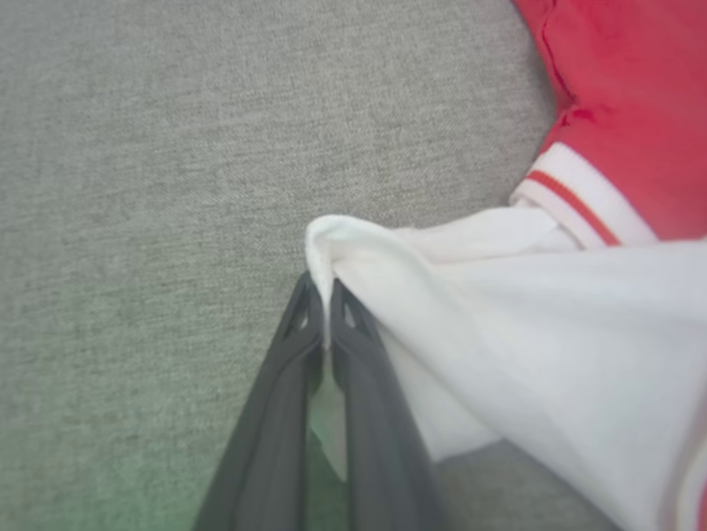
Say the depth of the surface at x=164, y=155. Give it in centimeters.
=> I'd estimate 11.0 centimeters.
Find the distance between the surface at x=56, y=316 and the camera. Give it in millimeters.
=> The depth is 96 millimeters.
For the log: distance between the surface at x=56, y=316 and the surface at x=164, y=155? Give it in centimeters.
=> My estimate is 5.4 centimeters.
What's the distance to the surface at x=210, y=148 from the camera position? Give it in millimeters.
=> Depth: 110 millimeters.
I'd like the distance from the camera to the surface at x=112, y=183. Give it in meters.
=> It's about 0.108 meters away.
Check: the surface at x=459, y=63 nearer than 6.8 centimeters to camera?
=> No.
